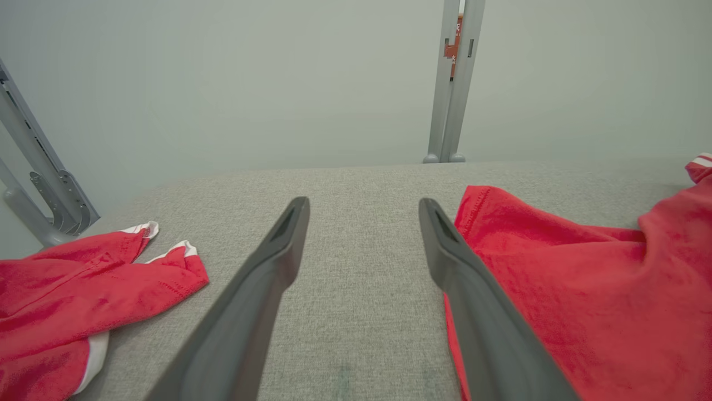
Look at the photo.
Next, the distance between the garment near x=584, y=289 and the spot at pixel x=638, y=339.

Around 0.033 metres.

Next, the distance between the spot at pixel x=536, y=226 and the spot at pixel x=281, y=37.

Around 0.558 metres.

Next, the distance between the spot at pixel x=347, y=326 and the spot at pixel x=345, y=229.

Around 0.096 metres.

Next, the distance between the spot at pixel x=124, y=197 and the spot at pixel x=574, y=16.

Around 1.185 metres.

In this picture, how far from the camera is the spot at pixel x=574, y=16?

Around 0.523 metres.

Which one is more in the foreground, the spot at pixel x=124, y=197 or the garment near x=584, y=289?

The garment near x=584, y=289.

